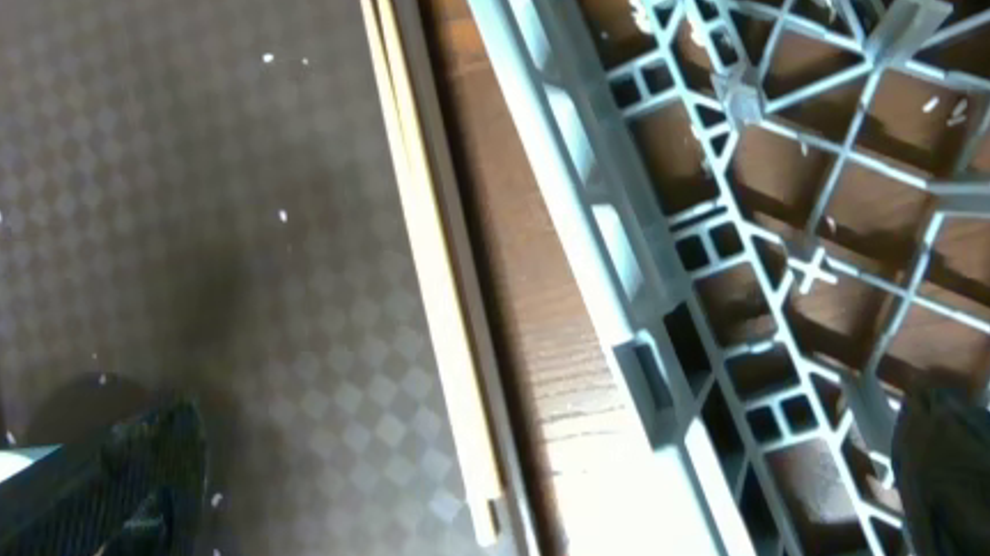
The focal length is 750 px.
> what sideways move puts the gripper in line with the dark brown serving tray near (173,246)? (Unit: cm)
Left by 18.7 cm.
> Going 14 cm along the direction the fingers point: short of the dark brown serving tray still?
Yes.
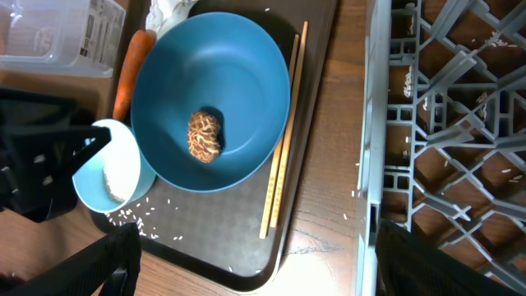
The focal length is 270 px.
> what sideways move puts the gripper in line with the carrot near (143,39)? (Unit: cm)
Left by 16.3 cm.
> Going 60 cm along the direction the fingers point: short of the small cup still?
No.
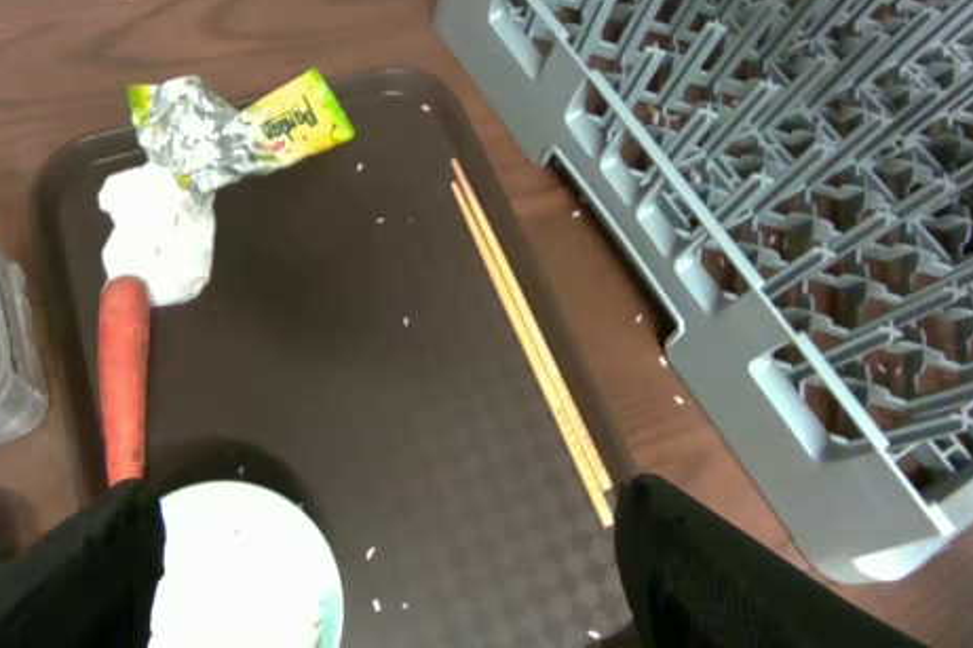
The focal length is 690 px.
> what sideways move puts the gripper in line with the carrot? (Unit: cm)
Left by 15.4 cm.
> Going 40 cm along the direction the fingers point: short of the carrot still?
No.
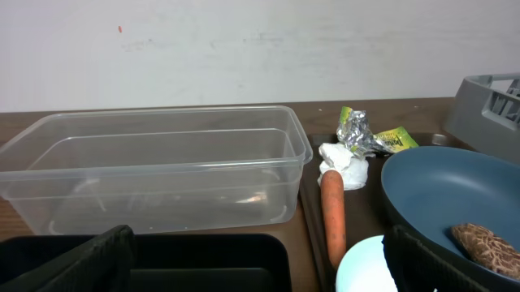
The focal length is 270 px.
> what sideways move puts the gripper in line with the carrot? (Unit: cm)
Right by 8.4 cm.
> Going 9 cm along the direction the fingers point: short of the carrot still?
Yes.
